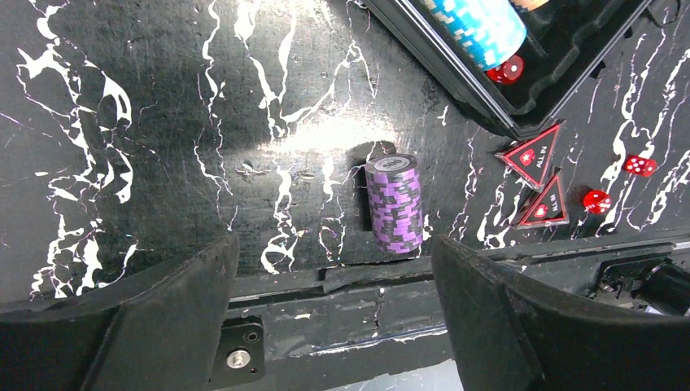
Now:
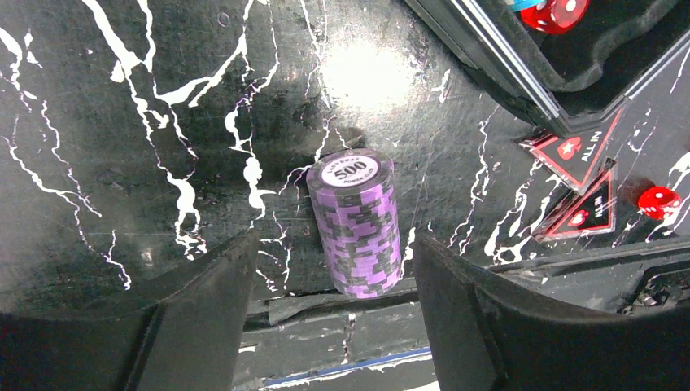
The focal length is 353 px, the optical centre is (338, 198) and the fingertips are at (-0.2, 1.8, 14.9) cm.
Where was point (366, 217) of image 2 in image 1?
[405, 189]
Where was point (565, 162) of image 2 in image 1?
[525, 167]
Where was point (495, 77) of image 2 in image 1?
[476, 107]
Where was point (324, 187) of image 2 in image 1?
[378, 172]
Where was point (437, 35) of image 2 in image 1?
[441, 84]
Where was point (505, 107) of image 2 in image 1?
[482, 126]
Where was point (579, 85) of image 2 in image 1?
[524, 111]
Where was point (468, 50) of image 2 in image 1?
[460, 92]
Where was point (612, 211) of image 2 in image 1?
[564, 207]
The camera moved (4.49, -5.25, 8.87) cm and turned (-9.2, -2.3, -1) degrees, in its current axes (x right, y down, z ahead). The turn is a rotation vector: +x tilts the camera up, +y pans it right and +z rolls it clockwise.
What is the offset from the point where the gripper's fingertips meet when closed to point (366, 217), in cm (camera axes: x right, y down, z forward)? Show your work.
Same point in image 1: (405, 189)
Lens distortion: small
With the camera's turn undone = (405, 189) rotated by (9.2, 2.3, 1) degrees = (422, 133)
Parallax in y = 133 - 217 = -84 px
Pixels from centre = 133 - 198 = -65 px
Depth = (focal length * move down - pixels from centre * move ahead) / parallax = (353 * (-5.25) - (-65) * 8.87) / (-84) = (-1853.25 - (-576.55)) / (-84) = -1276.7 / (-84) = 15.2 cm
Right of the camera = (x - centre x) * depth / focal length = (366 - 338) * 15.2 / 353 = 1.2 cm
Down from the camera = (y - centre y) * depth / focal length = (217 - 198) * 15.2 / 353 = 0.8 cm
Offset = (right, down, depth) - fingertips = (1.2, 0.8, 15.2) - (-0.2, 1.8, 14.9) = (1.4, -1.0, 0.3) cm
Between the fingers? maybe
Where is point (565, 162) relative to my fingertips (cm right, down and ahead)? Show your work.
Same point in image 1: (525, 167)
Lens distortion: small
With the camera's turn undone = (525, 167) rotated by (9.2, 2.3, 1) degrees = (550, 111)
Parallax in y = 111 - 162 = -51 px
Pixels from centre = 111 - 198 = -87 px
Depth = (focal length * move down - pixels from centre * move ahead) / parallax = (353 * (-5.25) - (-87) * 8.87) / (-51) = (-1853.25 - (-771.69)) / (-51) = -1081.56 / (-51) = 21.2 cm
Right of the camera: about 13.8 cm
Down from the camera: about -2.2 cm
Offset = (right, down, depth) - fingertips = (13.8, -2.2, 21.2) - (-0.2, 1.8, 14.9) = (14.0, -4.0, 6.3) cm
Between the fingers? no
